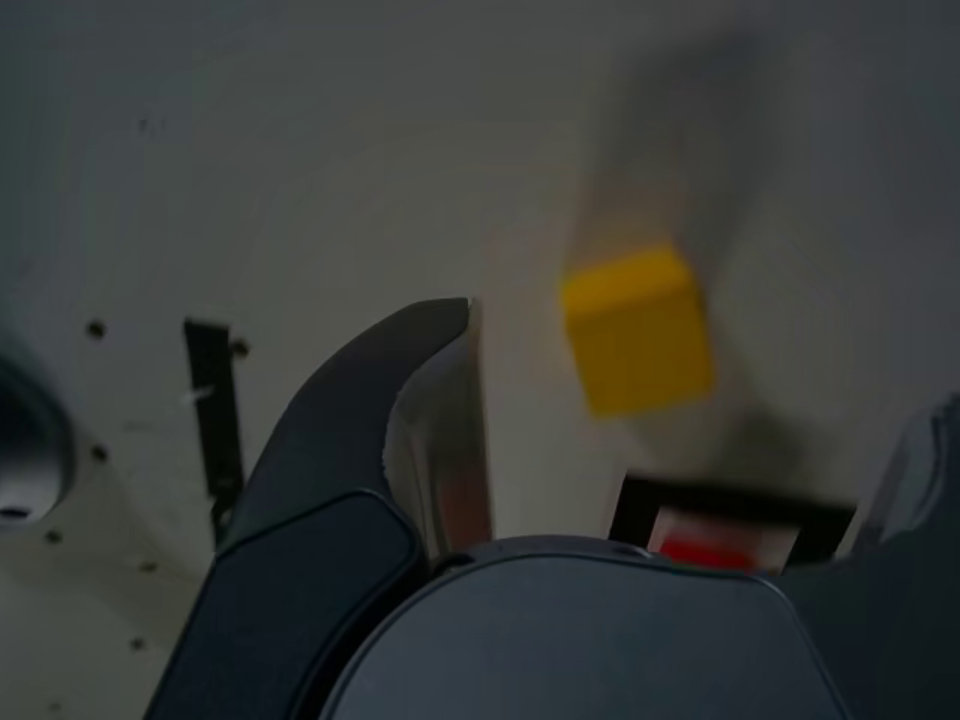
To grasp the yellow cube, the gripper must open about 4 cm.
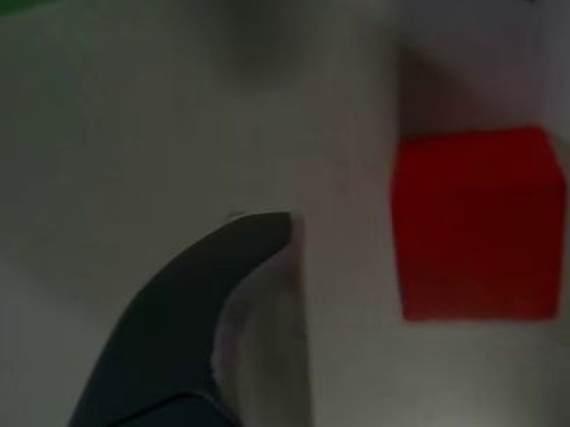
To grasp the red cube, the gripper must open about 4 cm.
